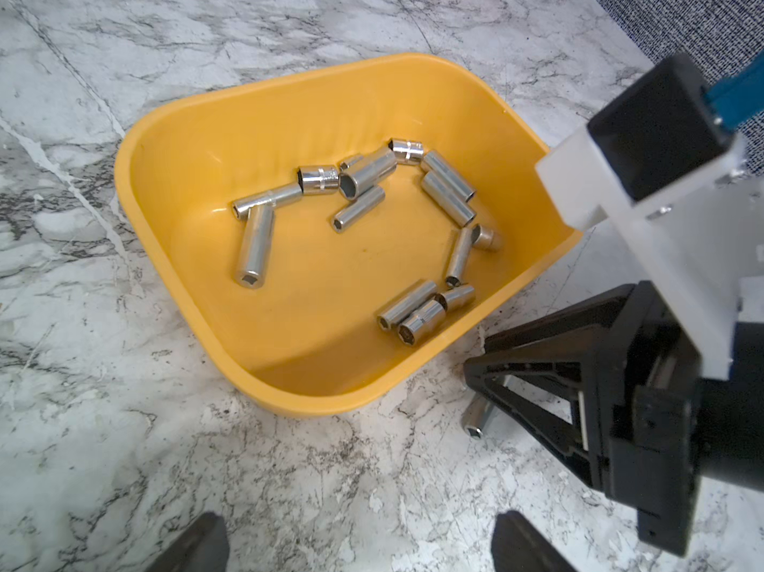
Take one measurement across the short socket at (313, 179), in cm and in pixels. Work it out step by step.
Real size ~ 2.7 cm
Edges: (297, 180), (339, 179)
Apparent size = sqrt((339 - 297)**2 + (180 - 179)**2) = 42 px
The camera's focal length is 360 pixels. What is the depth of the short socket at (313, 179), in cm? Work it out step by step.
Depth = focal length * real size / apparent size = 360 * 2.7 / 42 = 23.1 cm
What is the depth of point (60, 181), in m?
0.202
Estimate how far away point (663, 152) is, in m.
0.104
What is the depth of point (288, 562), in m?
0.160
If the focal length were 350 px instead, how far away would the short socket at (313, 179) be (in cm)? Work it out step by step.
Depth = focal length * real size / apparent size = 350 * 2.7 / 42 = 22.5 cm
